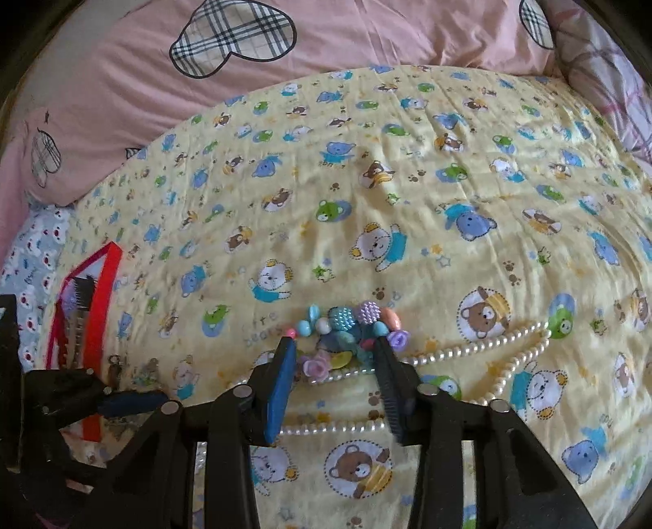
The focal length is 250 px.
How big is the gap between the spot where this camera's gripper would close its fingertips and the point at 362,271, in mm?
47

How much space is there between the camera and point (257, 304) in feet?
0.531

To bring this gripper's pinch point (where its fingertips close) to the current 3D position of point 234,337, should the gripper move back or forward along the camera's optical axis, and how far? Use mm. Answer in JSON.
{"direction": "forward", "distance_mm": 24}

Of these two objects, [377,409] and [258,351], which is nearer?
[377,409]

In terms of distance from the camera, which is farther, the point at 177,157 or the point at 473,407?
the point at 177,157

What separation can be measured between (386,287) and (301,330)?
0.175ft

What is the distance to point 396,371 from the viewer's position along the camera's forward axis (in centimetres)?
8.9

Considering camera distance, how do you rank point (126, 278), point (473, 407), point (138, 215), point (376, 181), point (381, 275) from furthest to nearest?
1. point (138, 215)
2. point (126, 278)
3. point (376, 181)
4. point (381, 275)
5. point (473, 407)

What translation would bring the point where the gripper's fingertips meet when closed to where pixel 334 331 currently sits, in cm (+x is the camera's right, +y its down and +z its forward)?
(0.1, -0.7, 0.4)

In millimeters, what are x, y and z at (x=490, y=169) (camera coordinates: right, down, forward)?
(132, -89, 163)

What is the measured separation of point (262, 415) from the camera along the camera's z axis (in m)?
0.071

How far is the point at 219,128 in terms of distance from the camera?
0.296m

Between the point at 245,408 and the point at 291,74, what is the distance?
41.9cm

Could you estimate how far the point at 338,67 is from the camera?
283mm

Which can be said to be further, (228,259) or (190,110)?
(190,110)

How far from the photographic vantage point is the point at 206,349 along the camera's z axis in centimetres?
15.5

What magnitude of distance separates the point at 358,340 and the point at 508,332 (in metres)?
0.080

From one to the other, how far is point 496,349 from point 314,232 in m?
0.139

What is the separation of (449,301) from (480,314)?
0.018m

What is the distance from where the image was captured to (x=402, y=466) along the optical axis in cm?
8.6

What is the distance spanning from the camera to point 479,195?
5.97 inches

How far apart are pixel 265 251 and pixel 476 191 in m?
0.166

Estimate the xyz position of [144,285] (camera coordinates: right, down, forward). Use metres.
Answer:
(-0.224, 0.011, 0.238)

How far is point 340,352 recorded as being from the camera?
0.126 meters

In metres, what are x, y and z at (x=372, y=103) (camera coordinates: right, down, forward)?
(0.049, -0.208, 0.244)

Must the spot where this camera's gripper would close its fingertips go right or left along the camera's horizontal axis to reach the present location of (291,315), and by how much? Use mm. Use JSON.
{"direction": "left", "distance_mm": 25}

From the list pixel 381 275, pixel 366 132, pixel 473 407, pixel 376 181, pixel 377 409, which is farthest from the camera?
pixel 366 132
